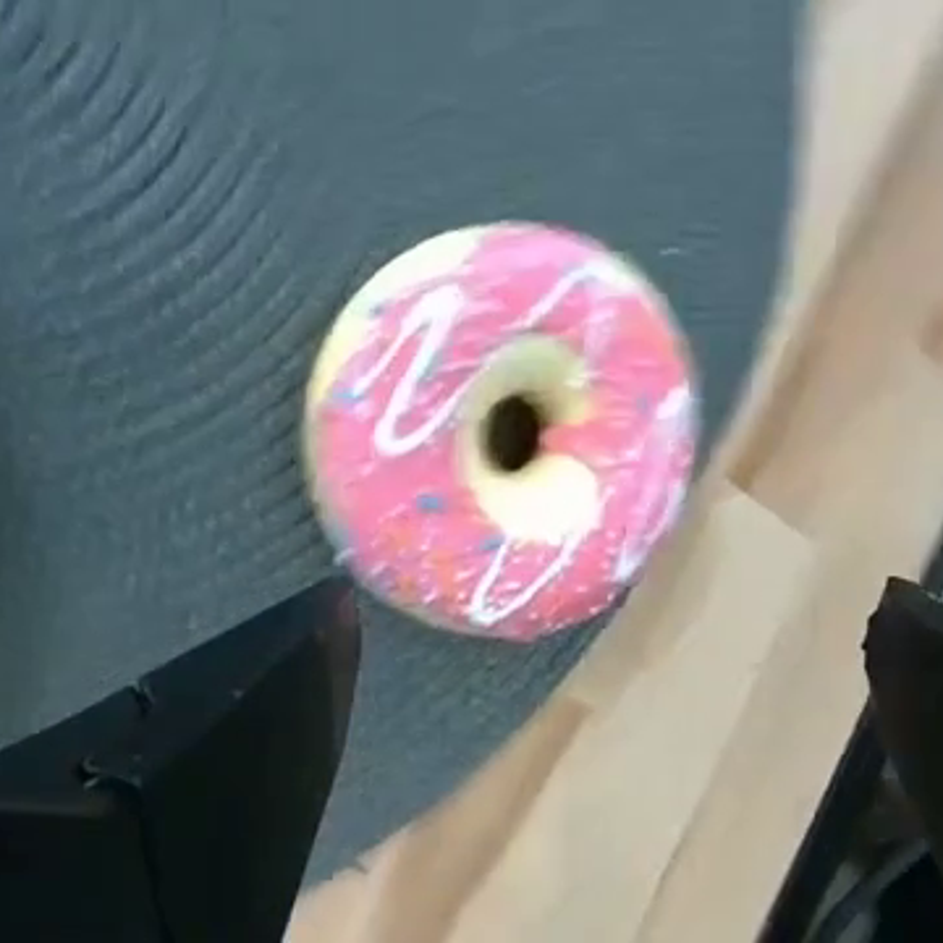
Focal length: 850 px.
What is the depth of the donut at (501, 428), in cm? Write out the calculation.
True span: about 7.6 cm
Opposite edges: (500, 223), (500, 637)
Span in pixels = 637 - 223 = 414 px
Depth = focal length * true span / span in pixels = 850 * 7.6 / 414 = 15.6 cm
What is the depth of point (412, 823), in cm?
18.8
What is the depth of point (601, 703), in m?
0.21
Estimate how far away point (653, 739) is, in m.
0.22
